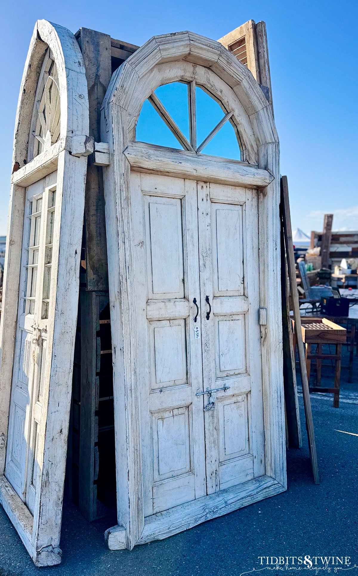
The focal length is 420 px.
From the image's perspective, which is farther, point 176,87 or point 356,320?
point 356,320

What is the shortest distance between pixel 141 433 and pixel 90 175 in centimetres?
191

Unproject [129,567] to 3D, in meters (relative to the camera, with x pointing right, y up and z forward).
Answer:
(-0.31, -1.76, 2.63)

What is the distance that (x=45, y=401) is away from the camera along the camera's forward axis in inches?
107

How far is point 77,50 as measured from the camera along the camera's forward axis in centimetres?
291

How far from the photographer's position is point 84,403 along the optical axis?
3.23 m

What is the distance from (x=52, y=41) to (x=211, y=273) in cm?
206

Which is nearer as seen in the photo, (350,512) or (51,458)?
(51,458)

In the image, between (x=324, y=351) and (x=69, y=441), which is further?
(x=324, y=351)

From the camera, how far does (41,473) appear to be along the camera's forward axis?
2.66 metres

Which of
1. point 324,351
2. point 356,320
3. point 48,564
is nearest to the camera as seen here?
point 48,564

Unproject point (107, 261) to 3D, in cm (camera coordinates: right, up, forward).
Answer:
(-54, 20, 312)

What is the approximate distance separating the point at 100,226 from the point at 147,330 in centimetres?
86

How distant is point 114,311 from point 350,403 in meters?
4.40

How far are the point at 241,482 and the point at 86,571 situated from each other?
4.67ft

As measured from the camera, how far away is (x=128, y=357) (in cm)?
283

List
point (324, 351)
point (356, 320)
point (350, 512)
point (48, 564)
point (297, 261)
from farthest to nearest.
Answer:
point (297, 261), point (324, 351), point (356, 320), point (350, 512), point (48, 564)

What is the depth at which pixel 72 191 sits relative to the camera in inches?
109

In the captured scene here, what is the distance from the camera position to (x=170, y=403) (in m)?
3.12

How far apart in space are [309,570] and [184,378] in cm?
146

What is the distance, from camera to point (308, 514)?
322 centimetres

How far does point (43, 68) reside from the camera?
3.41 meters

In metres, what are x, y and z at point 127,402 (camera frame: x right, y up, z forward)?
(-0.35, -0.77, 2.81)
